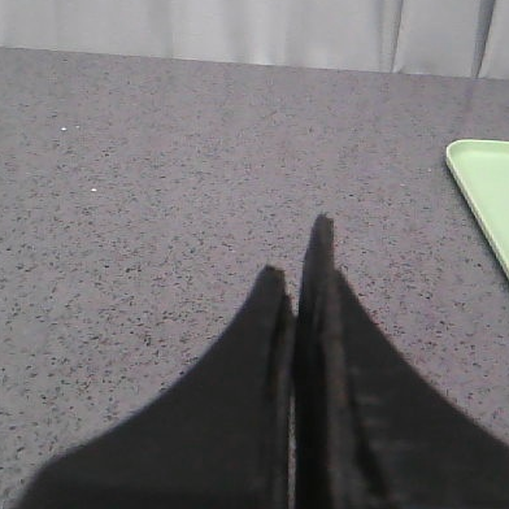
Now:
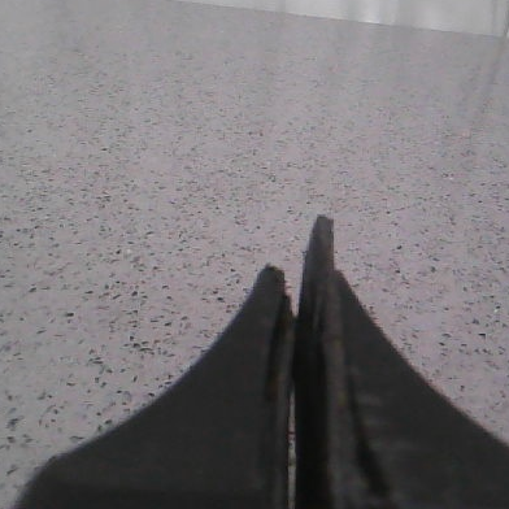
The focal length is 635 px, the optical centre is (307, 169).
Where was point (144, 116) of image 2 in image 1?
[16, 257]
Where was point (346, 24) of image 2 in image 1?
[234, 68]
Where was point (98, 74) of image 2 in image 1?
out of view
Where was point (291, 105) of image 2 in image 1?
[171, 216]
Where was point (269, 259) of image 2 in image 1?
hidden
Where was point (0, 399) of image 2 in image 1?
out of view
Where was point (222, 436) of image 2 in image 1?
on the gripper
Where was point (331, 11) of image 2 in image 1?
[220, 53]
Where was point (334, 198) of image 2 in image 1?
hidden
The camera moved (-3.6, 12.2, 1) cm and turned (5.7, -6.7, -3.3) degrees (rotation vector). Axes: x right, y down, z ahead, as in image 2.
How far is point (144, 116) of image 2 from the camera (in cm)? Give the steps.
Same point in image 1: (16, 257)
Lens distortion: small
Corrected for the turn = (16, 257) rotated by (-5.7, 6.7, 3.3) degrees = (91, 302)
Shift in y = 302 - 116 = 186 px
Pixels from centre = 302 - 169 = 133 px
Depth = (focal length · move down - pixels from centre · move ahead) / shift = (635 · 12.2 - 133 · 1) / 186 = (7747 - 133) / 186 = 7614 / 186 = 40.9 cm
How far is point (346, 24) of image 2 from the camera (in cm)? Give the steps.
Same point in image 1: (234, 68)
Lens distortion: small
Corrected for the turn = (234, 68) rotated by (-5.7, 6.7, 3.3) degrees = (313, 131)
Shift in y = 131 - 24 = 107 px
Pixels from centre = 131 - 169 = -38 px
Depth = (focal length · move down - pixels from centre · move ahead) / shift = (635 · 12.2 - (-38) · 1) / 107 = (7747 - (-38)) / 107 = 7785 / 107 = 72.8 cm
